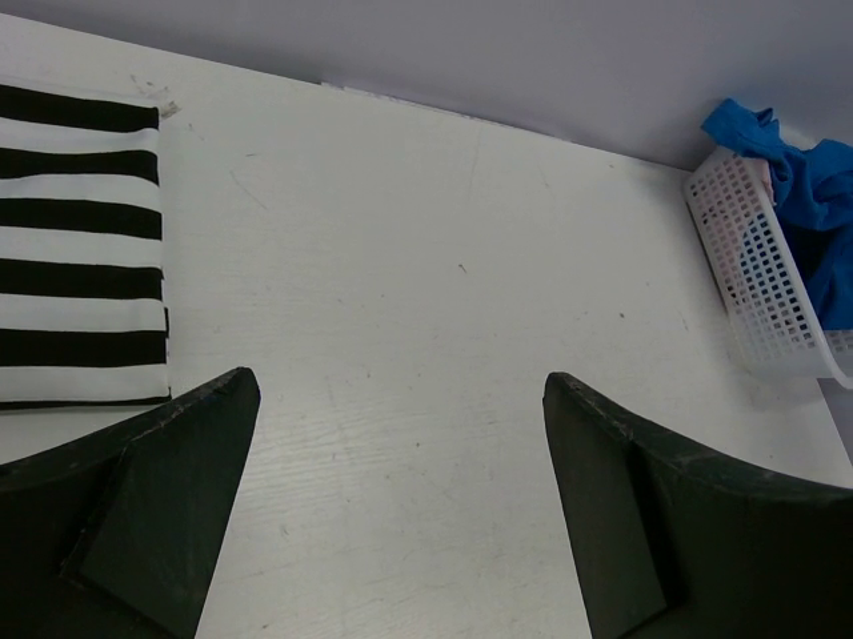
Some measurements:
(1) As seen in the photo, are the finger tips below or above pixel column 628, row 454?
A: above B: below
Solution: A
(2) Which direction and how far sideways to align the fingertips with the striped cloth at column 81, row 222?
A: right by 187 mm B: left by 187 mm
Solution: B
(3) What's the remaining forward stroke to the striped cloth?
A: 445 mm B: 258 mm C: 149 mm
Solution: C
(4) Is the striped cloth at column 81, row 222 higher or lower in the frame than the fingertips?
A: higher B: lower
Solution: A
